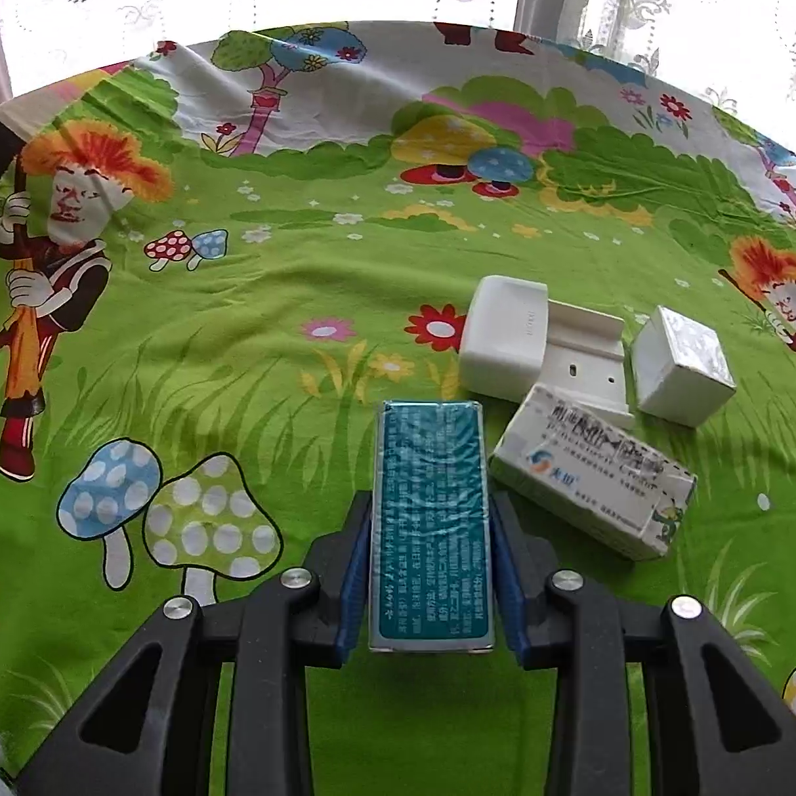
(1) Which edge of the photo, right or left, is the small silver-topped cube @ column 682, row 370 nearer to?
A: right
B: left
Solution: A
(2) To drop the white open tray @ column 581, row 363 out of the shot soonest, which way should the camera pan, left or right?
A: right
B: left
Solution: B
